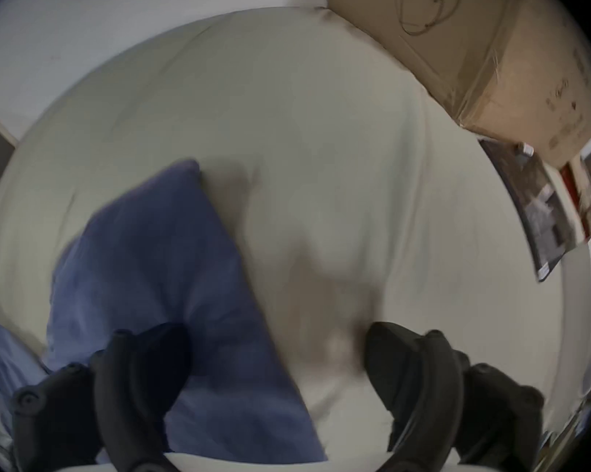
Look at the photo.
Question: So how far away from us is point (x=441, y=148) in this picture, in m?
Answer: 0.123 m, roughly.

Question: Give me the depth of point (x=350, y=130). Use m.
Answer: Its depth is about 0.119 m.

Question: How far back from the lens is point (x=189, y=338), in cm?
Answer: The depth is 8.3 cm.

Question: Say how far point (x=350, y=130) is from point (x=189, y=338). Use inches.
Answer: roughly 5.9 in

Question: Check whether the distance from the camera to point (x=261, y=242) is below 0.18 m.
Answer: yes

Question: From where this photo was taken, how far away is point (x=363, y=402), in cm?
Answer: Somewhere near 7.2 cm.

